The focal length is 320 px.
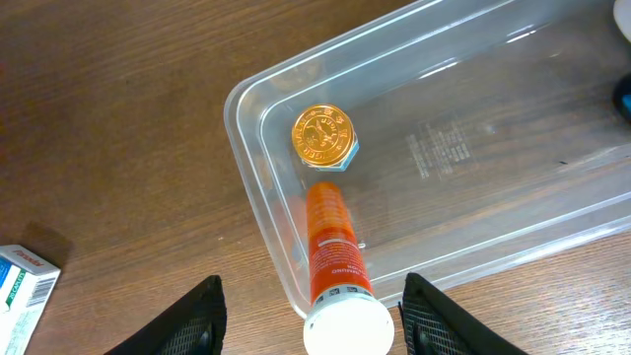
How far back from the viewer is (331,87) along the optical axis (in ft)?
0.675

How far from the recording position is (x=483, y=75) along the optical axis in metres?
0.244

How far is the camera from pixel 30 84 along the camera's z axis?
30.5cm

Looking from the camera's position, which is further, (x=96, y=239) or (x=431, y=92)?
(x=96, y=239)

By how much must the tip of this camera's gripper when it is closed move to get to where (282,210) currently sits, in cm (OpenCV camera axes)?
(-1.8, -1.6, 8.4)

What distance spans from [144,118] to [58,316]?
0.635ft

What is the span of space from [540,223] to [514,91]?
10.1 centimetres

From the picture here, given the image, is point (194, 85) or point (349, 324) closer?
point (349, 324)

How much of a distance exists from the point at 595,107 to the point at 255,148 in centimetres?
24.7

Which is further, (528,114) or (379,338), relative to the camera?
(528,114)

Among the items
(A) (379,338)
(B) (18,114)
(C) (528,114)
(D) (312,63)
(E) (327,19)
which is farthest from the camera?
(B) (18,114)

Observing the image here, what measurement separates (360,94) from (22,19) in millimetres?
339

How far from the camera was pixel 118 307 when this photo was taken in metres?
0.277

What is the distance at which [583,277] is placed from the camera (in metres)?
0.228

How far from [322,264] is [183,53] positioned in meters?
0.237

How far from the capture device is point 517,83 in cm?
24.1

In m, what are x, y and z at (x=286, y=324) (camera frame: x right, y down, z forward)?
(-0.024, 0.118, 0.256)

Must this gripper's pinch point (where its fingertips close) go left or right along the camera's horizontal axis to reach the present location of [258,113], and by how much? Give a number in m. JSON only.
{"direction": "left", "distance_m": 0.032}

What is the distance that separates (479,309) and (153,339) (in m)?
0.243

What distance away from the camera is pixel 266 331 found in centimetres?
25.7

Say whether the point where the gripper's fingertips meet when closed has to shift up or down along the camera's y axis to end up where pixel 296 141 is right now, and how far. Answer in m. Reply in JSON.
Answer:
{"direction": "up", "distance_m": 0.057}

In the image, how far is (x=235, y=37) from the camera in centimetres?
27.7

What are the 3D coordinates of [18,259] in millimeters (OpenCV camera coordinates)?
(-252, 69, 268)

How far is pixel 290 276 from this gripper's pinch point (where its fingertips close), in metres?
0.066

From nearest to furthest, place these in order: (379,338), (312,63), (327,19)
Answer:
(379,338) → (312,63) → (327,19)

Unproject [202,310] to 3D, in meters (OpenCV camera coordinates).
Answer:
(-0.028, 0.032, 0.077)

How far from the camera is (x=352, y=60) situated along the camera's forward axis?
18.1 cm
